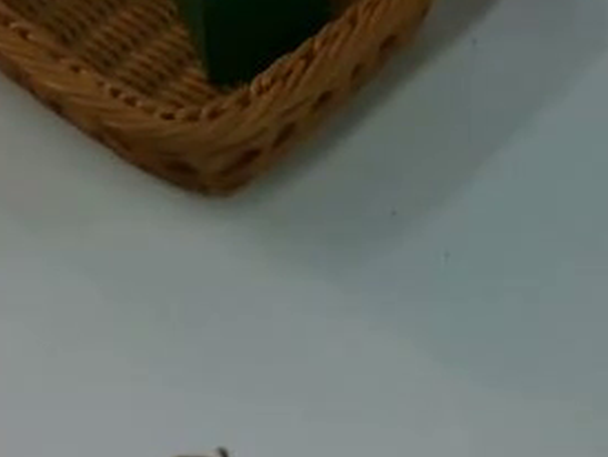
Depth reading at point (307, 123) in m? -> around 0.508 m
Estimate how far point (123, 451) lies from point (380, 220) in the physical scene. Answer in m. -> around 0.130 m
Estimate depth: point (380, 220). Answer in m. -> around 0.499 m
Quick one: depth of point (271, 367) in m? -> around 0.459 m
